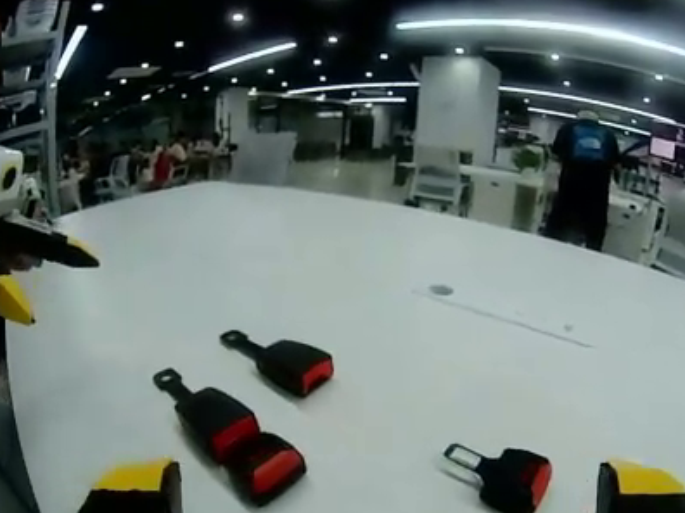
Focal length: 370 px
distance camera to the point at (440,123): 4.48 m
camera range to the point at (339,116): 5.96 m
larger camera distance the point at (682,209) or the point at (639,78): the point at (639,78)
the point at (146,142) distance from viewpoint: 5.38 m
